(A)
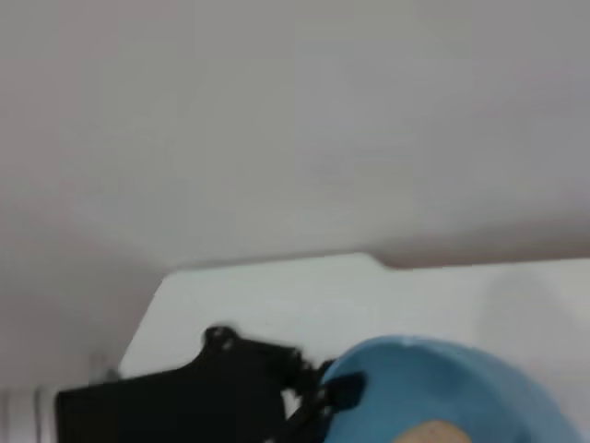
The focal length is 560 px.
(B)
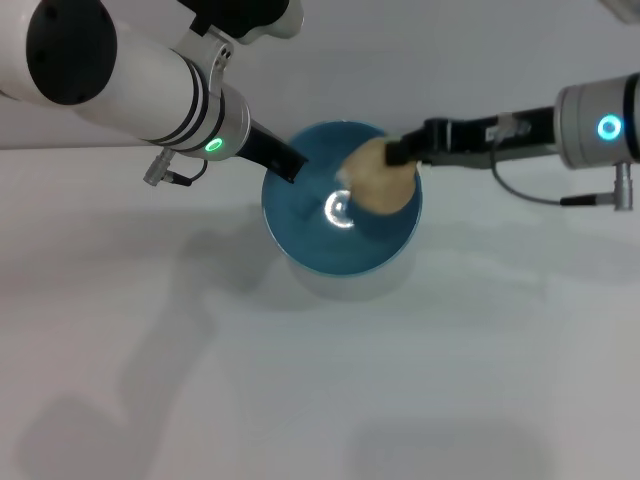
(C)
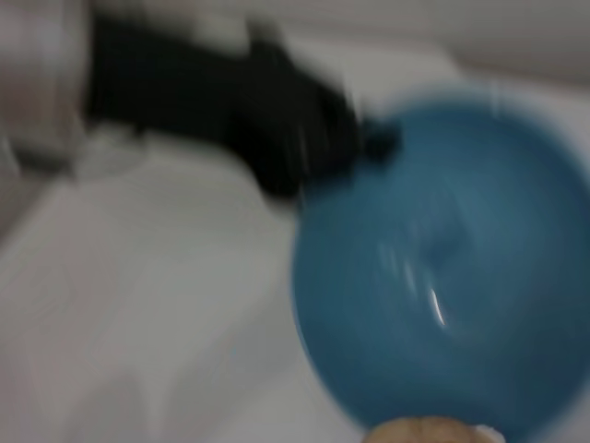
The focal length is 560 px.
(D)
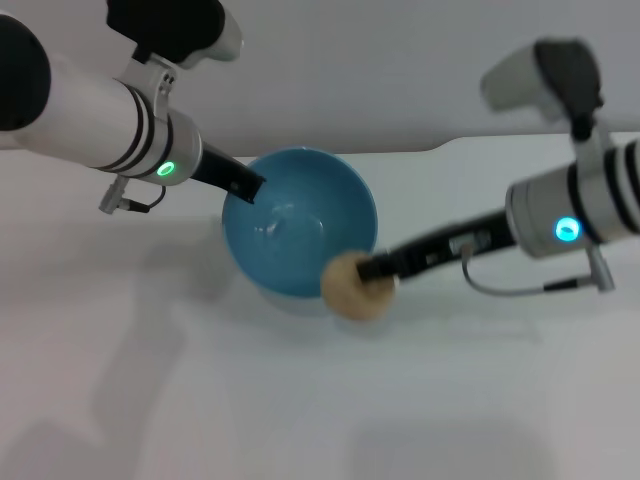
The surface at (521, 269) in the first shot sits 44.9 cm from the camera.
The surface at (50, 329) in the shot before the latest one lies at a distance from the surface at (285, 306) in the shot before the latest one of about 22.5 cm.
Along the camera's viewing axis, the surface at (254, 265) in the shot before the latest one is 44.2 cm out.
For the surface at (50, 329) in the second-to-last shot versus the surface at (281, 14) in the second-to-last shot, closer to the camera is the surface at (50, 329) in the second-to-last shot.
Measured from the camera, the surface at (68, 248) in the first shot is 77.5 cm away.
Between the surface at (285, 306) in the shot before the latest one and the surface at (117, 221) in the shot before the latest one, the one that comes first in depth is the surface at (285, 306) in the shot before the latest one.
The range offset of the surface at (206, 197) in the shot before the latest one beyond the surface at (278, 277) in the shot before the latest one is 7.8 cm.
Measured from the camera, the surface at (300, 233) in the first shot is 58.2 cm away.
